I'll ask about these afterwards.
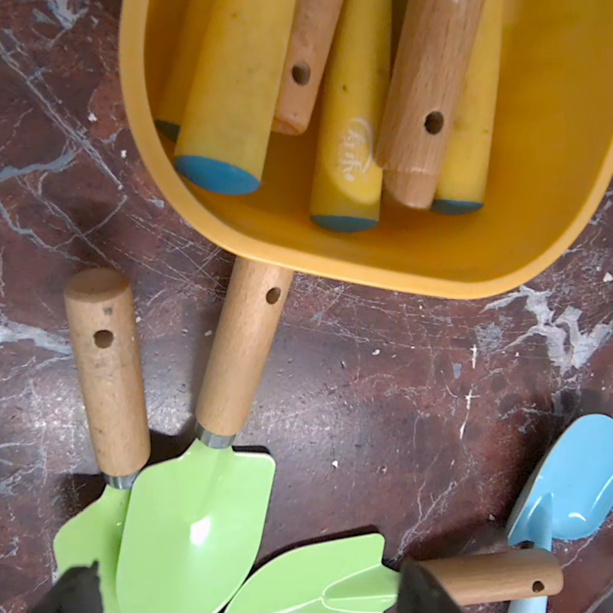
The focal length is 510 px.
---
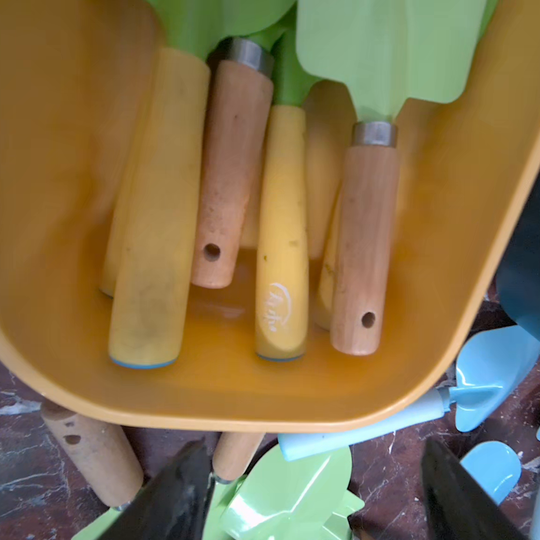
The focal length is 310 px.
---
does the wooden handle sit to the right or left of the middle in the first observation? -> left
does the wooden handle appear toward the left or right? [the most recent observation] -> right
